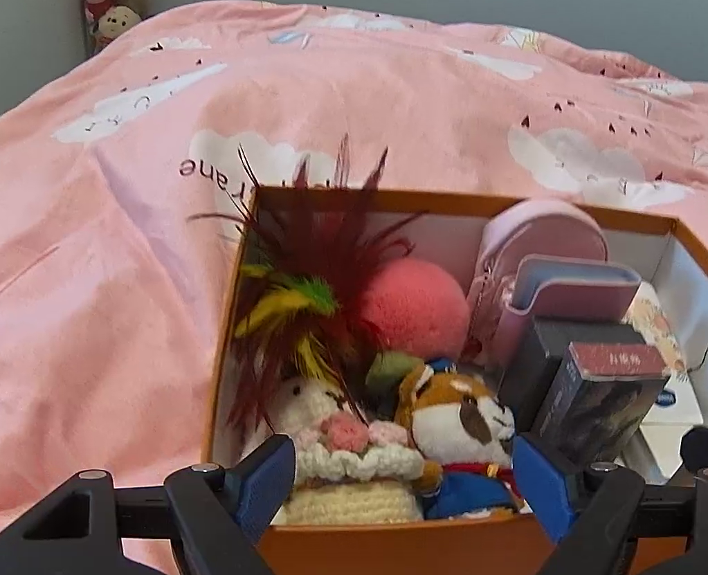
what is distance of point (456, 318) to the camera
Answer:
27.1 cm
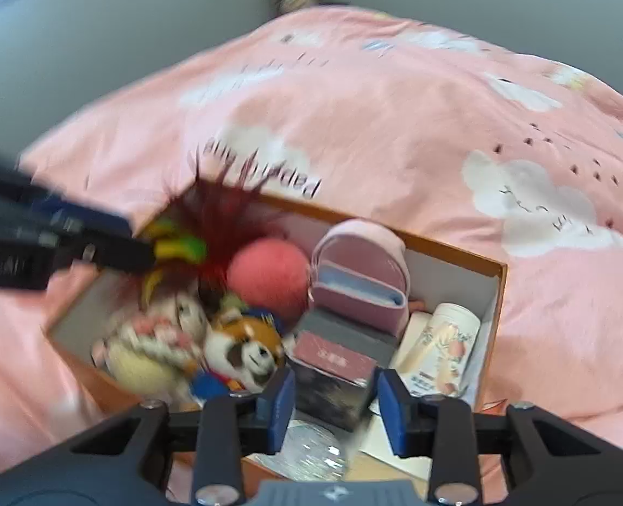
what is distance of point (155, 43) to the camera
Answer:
132.9 cm
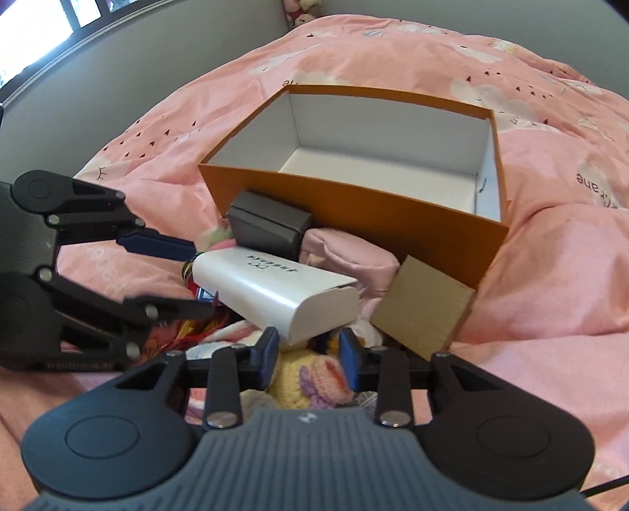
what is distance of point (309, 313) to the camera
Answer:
15.2 cm
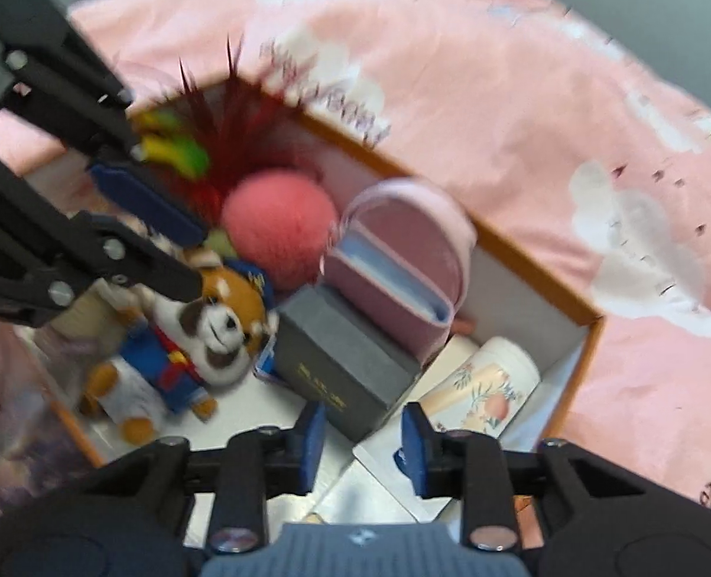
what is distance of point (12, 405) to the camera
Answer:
21.1 cm
